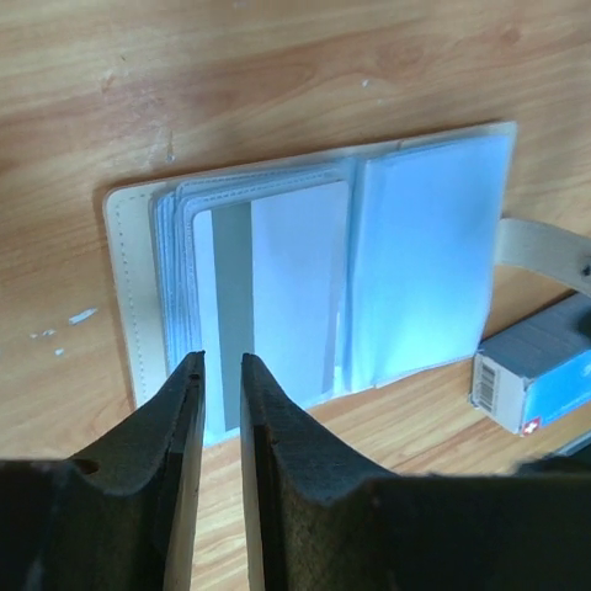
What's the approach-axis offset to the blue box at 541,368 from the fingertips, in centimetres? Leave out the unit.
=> 4.5
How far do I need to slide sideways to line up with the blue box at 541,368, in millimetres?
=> right: 142
